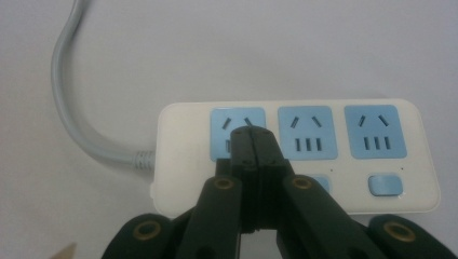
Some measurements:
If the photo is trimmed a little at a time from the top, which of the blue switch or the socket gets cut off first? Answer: the socket
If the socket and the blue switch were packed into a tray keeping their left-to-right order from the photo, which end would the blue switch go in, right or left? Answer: right
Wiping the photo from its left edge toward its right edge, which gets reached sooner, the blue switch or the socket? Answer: the socket
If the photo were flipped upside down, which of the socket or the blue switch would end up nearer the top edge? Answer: the blue switch
